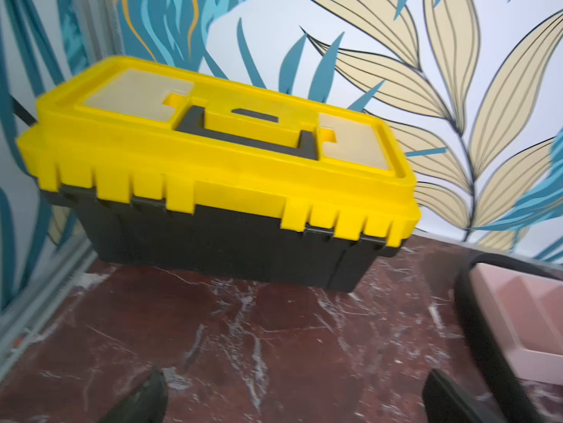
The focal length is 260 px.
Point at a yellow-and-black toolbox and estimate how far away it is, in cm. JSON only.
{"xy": [218, 173], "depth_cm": 22.1}
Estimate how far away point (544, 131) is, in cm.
40.2
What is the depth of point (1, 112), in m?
0.26
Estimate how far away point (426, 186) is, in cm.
47.6
